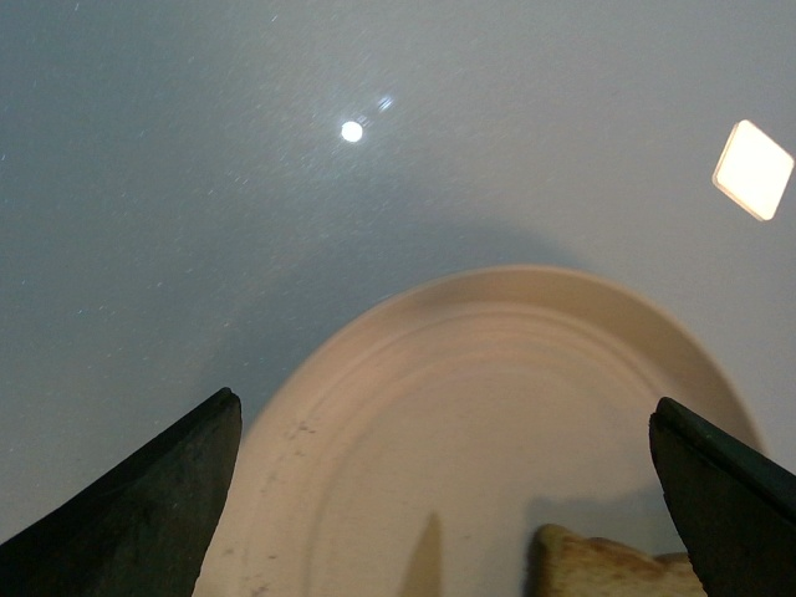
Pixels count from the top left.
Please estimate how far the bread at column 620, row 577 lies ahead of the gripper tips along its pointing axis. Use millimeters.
27 millimeters
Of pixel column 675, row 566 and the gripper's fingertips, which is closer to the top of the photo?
the gripper's fingertips
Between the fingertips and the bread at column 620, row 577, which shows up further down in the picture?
the bread at column 620, row 577
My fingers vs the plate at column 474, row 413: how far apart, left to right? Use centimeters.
right 2.1 centimeters
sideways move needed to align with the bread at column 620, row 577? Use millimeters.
right 72 millimeters
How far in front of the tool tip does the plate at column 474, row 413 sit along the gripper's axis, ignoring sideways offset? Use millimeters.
66 millimeters
